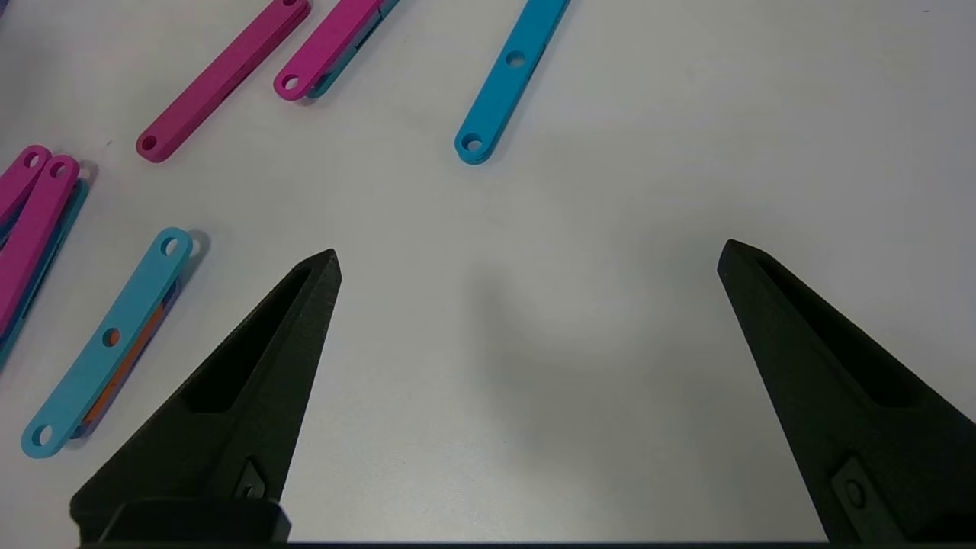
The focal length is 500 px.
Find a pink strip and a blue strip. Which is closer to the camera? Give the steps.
Pink strip: pixel (252, 46), depth: about 27.4 cm
Blue strip: pixel (479, 134), depth: about 23.6 cm
Compare the depths: 23.6 < 27.4
Answer: blue strip
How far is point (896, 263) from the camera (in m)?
0.199
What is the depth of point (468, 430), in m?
0.206
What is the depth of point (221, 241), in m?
0.250
